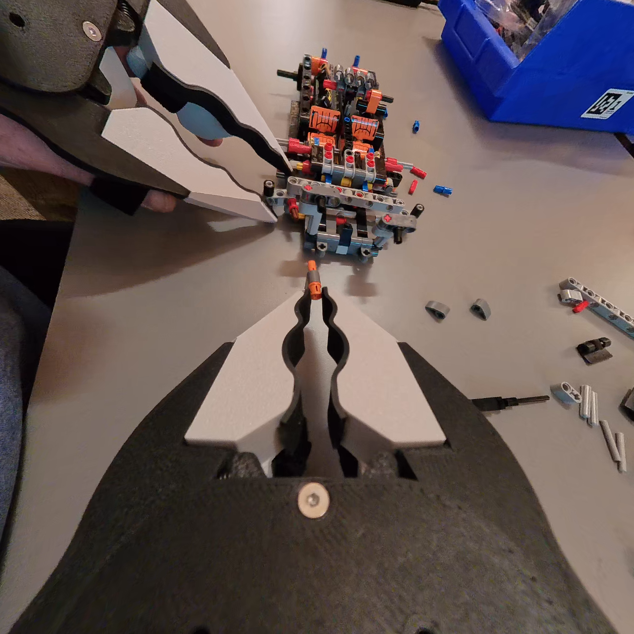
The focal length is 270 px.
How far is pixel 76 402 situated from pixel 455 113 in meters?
0.432

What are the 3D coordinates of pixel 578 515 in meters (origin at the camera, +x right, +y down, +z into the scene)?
(0.150, 0.114, 0.152)

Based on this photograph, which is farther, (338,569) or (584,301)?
(584,301)

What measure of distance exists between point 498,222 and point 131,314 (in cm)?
30.2

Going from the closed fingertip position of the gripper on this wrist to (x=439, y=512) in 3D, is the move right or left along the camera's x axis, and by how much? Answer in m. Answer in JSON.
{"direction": "right", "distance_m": 0.021}

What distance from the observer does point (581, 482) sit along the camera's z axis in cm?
16.1

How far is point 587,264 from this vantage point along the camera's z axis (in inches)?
9.42

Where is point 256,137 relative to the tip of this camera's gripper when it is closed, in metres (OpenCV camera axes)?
(-0.039, -0.099, 0.017)

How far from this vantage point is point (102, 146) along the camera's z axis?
118mm

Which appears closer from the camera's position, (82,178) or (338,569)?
(338,569)

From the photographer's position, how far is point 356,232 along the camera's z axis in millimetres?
192

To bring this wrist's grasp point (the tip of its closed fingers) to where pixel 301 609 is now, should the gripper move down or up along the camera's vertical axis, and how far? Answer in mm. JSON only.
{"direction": "down", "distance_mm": 57}

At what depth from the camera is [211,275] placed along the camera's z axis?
0.177 meters

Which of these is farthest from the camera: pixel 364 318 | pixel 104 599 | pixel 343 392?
pixel 364 318

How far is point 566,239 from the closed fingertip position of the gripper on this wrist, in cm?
25.8

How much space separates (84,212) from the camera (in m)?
0.181

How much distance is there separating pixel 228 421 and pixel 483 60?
43.0 cm

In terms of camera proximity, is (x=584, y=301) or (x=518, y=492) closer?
(x=518, y=492)

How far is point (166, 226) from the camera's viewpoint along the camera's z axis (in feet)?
0.613

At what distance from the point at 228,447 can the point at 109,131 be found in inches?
5.73

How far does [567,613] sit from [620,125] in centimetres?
53.9

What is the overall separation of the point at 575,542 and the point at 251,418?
203 millimetres

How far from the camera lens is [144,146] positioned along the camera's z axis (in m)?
0.128

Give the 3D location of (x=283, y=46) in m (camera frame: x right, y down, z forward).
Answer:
(-0.039, -0.312, 0.307)

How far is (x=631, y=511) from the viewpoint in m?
0.158

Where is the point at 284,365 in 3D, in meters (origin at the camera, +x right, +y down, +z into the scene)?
(-0.010, 0.015, 0.084)

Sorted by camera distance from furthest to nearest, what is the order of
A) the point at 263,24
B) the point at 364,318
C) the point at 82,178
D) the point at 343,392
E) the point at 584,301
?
the point at 263,24 > the point at 584,301 > the point at 82,178 > the point at 364,318 > the point at 343,392
